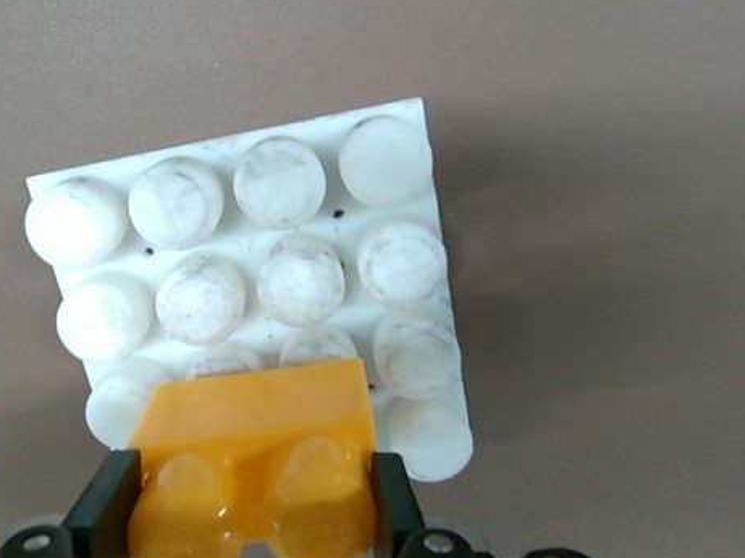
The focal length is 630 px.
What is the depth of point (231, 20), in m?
0.195
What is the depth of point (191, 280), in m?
0.196
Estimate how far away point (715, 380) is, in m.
0.227
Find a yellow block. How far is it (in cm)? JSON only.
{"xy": [254, 456], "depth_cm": 15.4}
